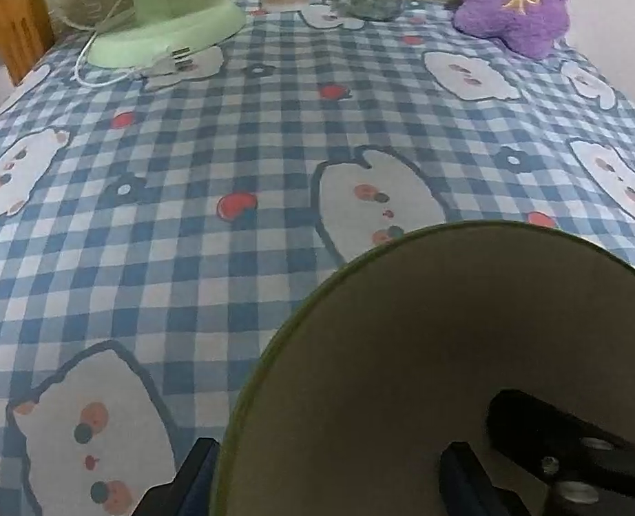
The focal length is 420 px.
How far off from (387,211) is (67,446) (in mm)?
201

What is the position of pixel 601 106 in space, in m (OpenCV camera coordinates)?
(0.300, -0.181, 0.365)

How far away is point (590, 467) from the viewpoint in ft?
0.205

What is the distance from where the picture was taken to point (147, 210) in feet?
0.755

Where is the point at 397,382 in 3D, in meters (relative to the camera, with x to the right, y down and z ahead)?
(0.019, 0.029, 0.095)

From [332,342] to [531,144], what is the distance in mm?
285

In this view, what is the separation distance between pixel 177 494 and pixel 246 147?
22.5 centimetres

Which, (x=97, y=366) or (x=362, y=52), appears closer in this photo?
(x=97, y=366)

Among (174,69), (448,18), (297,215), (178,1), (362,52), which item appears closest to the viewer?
(297,215)

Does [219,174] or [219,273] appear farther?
[219,174]

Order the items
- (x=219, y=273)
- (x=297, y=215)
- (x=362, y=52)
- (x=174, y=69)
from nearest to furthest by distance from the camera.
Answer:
(x=219, y=273) → (x=297, y=215) → (x=174, y=69) → (x=362, y=52)

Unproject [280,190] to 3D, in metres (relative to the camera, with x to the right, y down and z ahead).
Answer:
(-0.021, -0.039, 0.240)

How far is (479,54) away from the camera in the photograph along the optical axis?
15.33 inches

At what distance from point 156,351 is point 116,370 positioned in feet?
0.069

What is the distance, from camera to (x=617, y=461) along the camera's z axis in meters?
0.060

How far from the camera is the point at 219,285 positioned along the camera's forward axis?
19.9 centimetres

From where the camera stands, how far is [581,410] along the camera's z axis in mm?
97

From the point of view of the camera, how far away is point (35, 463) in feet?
0.461

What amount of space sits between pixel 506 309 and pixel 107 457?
16.0cm

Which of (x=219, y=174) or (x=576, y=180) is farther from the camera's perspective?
(x=576, y=180)

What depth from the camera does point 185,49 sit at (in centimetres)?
32.7

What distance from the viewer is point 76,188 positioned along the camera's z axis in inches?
9.57

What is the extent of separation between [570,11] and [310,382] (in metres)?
0.672
